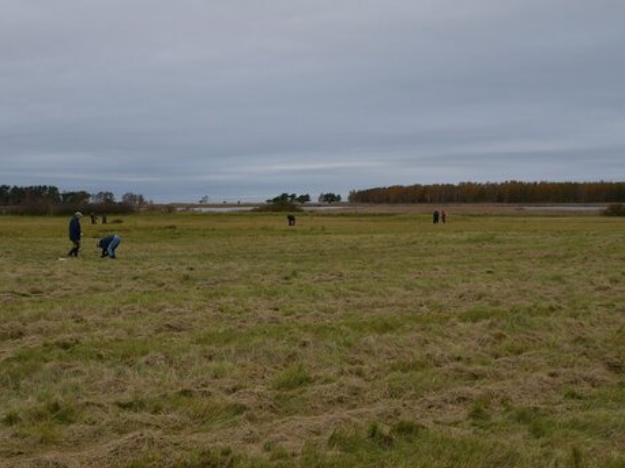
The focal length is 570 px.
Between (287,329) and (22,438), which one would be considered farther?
(287,329)

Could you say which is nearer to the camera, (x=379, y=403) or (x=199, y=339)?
(x=379, y=403)

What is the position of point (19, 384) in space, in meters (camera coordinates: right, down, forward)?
(-4.05, 2.08, 7.63)

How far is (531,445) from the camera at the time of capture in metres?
6.06

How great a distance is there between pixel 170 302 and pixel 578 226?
63.5 metres

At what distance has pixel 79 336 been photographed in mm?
10317

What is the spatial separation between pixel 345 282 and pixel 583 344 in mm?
8903

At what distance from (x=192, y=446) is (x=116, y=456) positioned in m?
0.73

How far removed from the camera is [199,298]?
1486 cm

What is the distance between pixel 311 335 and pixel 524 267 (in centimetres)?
1465

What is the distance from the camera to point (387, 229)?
61264 mm

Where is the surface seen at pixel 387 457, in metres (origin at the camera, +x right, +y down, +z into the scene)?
(0.69, 2.12, 5.60)

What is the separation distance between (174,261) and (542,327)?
17324 mm

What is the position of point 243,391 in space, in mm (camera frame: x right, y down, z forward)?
(-929, 2060, 7517)

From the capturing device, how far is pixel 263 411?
694 centimetres

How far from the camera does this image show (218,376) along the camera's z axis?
325 inches

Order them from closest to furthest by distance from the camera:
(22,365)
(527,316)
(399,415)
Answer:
(399,415), (22,365), (527,316)

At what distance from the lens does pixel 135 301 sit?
14189 millimetres

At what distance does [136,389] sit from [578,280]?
50.1 ft

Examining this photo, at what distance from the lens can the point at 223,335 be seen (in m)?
10.7

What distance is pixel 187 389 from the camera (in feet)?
24.7

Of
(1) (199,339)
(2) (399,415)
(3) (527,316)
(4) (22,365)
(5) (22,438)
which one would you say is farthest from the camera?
(3) (527,316)

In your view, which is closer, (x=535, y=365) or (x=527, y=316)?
(x=535, y=365)
